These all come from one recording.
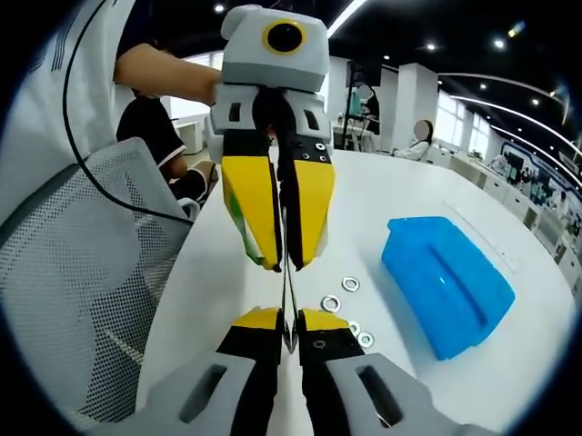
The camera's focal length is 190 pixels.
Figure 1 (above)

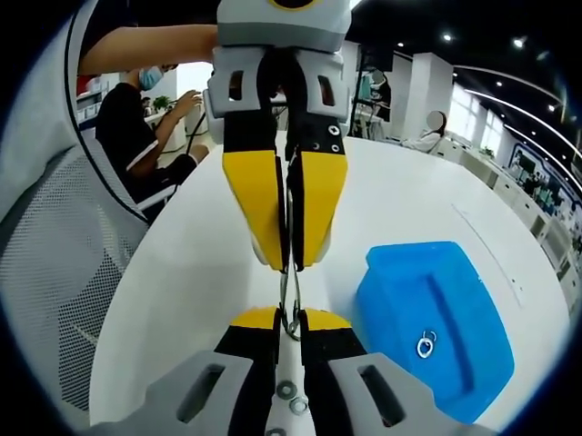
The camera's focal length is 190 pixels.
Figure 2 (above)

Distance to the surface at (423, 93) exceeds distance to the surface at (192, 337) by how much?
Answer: 232.7 cm
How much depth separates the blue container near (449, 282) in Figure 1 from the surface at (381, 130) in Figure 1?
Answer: 353.5 cm
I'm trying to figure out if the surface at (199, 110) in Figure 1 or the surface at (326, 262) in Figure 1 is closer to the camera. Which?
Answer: the surface at (326, 262) in Figure 1
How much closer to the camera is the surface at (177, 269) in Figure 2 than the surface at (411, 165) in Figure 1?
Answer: 54.6 cm
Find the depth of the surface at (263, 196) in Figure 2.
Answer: 7.1 cm
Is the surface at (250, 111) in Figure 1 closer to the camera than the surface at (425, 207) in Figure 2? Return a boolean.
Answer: true
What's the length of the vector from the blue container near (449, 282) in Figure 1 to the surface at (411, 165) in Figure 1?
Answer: 71.3 cm
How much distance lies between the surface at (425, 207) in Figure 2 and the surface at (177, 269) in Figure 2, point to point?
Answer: 40.5 cm
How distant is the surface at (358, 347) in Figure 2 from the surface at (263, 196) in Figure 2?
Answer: 7.3 cm
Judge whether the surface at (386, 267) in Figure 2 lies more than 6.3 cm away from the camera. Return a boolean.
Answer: true
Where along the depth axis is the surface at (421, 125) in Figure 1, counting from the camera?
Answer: 153.1 cm
